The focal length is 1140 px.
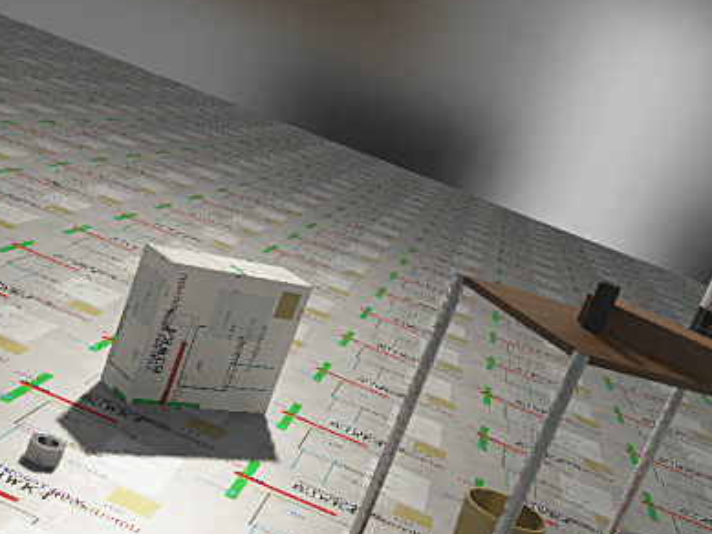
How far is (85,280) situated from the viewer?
163.5 cm

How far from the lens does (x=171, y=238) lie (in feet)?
6.96

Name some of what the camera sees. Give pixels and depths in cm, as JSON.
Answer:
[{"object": "cylinder", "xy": [601, 306], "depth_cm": 93.6}, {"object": "box", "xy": [204, 331], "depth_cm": 126.2}]

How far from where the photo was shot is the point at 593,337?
3.019ft

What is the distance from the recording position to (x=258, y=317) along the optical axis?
130.4 centimetres

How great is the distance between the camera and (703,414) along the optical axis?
2380 mm
